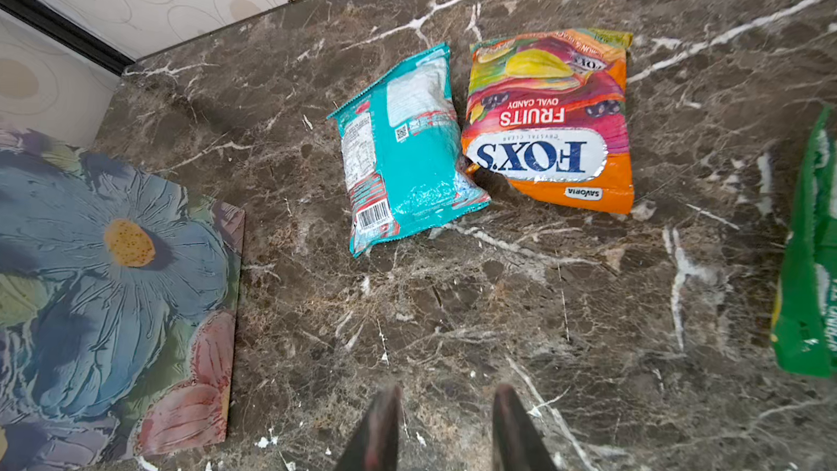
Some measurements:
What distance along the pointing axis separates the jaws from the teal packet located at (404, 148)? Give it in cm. about 21.5 centimetres
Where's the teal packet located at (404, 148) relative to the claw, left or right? left
